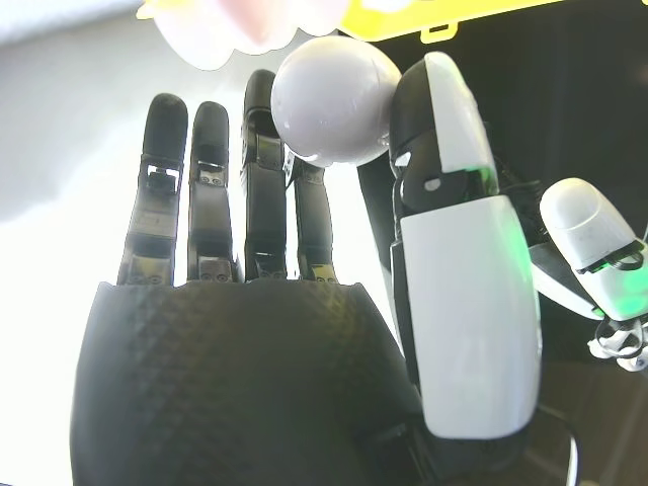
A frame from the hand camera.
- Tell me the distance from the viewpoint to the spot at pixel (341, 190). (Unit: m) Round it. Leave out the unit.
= 0.49
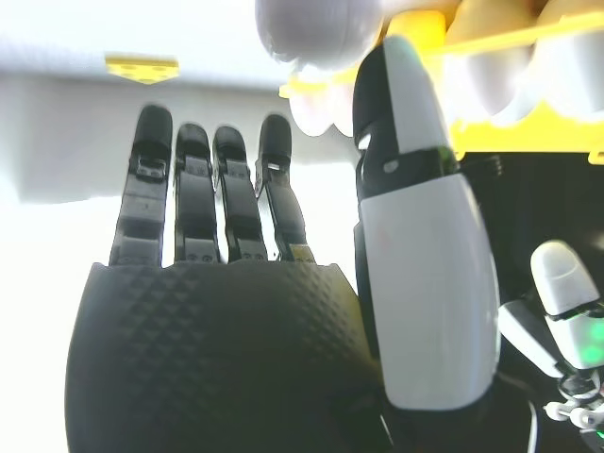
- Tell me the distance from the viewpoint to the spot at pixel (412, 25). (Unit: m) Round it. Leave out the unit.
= 0.17
